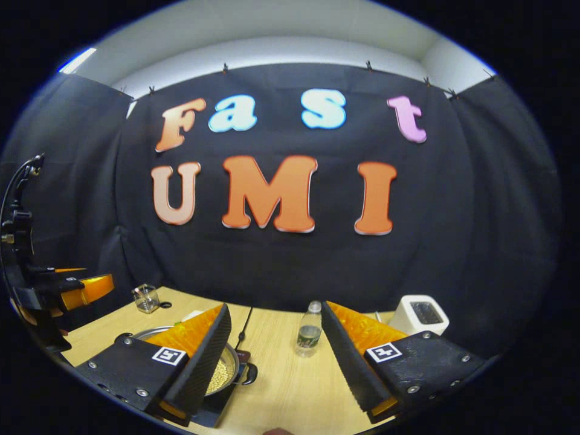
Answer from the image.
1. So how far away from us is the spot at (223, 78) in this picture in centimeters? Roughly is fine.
65 centimeters
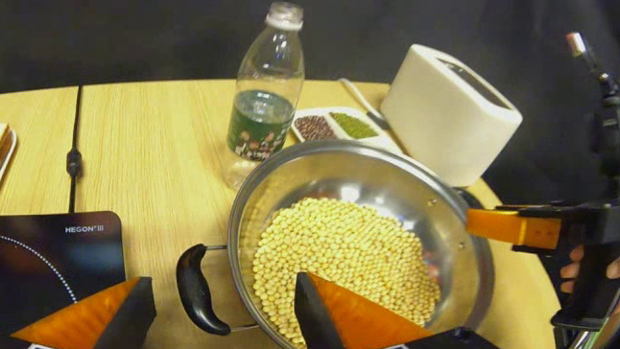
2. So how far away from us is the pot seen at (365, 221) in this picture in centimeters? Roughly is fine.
35 centimeters
